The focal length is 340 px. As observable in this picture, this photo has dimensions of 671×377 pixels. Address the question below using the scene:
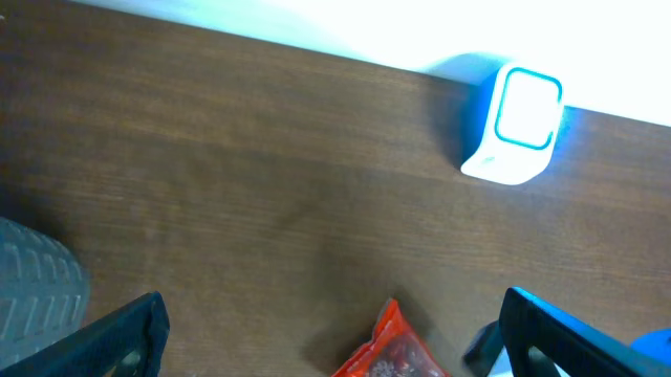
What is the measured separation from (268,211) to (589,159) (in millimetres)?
452

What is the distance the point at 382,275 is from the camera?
381 millimetres

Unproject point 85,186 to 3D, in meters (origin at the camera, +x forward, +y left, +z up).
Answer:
(0.348, 0.261, 0.003)

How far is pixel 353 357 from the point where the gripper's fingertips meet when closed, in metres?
0.271

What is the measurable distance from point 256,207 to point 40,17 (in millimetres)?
333

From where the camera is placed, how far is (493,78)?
0.409m

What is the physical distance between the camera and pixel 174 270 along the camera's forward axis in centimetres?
34.3

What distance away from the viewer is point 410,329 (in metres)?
0.351

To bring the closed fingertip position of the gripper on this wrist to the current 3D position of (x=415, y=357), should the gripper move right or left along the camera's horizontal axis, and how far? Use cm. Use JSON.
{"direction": "right", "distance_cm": 7.8}

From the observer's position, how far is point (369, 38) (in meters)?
0.418

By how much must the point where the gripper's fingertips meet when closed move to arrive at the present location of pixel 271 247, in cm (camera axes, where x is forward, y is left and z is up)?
(27.2, 7.1, -2.9)

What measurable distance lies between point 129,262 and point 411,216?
1.007 ft

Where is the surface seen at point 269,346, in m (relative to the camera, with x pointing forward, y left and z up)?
(0.341, 0.068, -0.158)

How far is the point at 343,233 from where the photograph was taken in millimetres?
386

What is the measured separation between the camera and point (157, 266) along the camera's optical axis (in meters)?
0.342

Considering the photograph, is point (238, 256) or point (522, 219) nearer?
point (238, 256)

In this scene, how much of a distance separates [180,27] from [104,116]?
142mm

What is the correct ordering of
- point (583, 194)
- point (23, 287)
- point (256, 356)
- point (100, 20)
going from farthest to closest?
point (583, 194), point (100, 20), point (256, 356), point (23, 287)

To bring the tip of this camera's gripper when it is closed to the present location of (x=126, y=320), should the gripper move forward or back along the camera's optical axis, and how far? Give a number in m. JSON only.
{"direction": "back", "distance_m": 0.017}

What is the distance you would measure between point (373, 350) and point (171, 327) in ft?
0.653

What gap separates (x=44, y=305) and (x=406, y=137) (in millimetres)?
385

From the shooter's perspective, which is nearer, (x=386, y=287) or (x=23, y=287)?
(x=23, y=287)

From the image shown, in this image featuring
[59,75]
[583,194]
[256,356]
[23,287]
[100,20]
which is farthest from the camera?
[583,194]

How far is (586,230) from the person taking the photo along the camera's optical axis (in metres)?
0.448

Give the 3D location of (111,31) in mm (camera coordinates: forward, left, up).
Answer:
(398, 267, 187)

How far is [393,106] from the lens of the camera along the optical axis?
44.2 cm

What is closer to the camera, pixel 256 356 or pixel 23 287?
pixel 23 287
